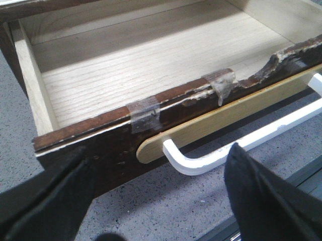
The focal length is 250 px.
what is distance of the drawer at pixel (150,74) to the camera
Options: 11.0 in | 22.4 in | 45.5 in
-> 11.0 in
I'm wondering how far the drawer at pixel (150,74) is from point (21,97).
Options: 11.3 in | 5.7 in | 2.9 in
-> 11.3 in
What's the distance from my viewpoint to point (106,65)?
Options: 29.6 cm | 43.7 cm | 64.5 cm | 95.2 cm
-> 29.6 cm
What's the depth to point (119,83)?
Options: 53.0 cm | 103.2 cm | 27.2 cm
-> 27.2 cm
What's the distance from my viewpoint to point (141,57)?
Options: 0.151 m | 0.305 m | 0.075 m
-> 0.305 m
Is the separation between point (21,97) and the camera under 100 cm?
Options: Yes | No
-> Yes
